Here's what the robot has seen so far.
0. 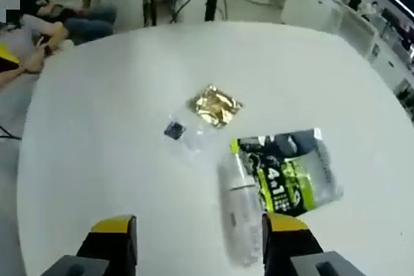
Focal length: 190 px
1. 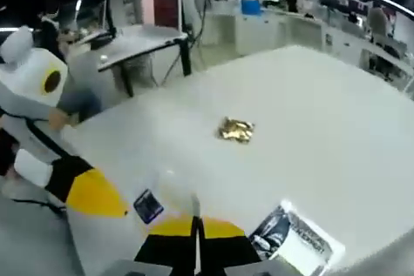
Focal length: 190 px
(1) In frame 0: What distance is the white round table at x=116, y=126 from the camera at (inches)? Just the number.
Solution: 9.3
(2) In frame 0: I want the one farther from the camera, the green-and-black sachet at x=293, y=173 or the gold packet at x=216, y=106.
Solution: gold packet
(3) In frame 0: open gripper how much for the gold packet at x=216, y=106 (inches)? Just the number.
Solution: 2.6
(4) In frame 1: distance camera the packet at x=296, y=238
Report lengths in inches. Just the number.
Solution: 6.9
